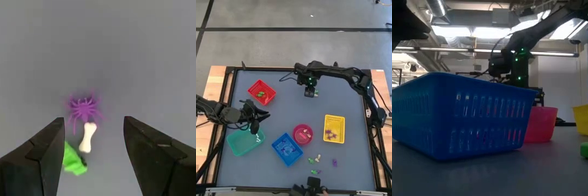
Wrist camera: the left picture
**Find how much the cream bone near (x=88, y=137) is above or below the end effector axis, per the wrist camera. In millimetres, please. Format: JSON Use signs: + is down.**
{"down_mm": 20}

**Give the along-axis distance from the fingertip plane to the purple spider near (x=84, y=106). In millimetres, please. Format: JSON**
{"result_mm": 20}

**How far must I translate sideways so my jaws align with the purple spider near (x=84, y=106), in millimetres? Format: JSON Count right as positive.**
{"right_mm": -5}

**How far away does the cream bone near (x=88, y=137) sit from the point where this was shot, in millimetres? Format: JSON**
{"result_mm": 134}

